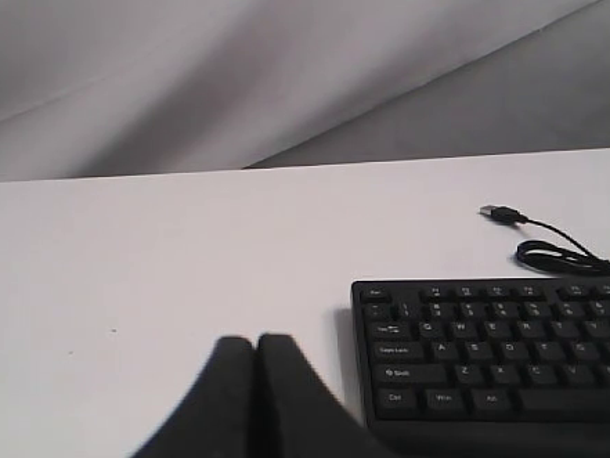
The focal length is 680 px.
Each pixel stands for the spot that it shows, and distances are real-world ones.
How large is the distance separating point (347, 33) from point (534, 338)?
0.47 metres

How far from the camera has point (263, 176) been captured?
0.62 meters

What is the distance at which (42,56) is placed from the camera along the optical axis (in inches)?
27.56

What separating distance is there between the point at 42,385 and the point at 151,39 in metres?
0.43

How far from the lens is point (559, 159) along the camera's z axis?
2.106ft

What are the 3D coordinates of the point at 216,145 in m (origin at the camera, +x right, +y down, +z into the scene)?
(-0.107, -0.100, 0.816)

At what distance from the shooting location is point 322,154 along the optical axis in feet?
2.81

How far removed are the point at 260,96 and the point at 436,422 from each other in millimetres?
524

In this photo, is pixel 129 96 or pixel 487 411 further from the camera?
pixel 129 96

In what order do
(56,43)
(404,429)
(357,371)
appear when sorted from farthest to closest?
(56,43), (357,371), (404,429)

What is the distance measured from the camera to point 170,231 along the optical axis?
1.795ft

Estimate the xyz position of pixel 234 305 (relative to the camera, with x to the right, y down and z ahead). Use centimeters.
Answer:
(-4.9, 5.3, 46.6)

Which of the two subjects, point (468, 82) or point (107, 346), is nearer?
point (107, 346)

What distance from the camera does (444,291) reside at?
0.42 m

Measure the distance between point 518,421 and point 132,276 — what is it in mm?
283

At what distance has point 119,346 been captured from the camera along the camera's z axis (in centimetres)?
43.1

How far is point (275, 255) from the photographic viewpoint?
517 mm

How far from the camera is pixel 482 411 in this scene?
0.35 m

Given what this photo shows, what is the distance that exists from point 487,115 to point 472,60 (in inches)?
3.18

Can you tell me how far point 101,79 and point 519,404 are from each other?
56.1 centimetres

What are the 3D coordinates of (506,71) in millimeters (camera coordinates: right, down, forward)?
(235, -185, 827)

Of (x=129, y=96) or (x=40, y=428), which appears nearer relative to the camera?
(x=40, y=428)

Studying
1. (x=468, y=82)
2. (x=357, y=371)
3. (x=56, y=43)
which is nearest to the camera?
(x=357, y=371)
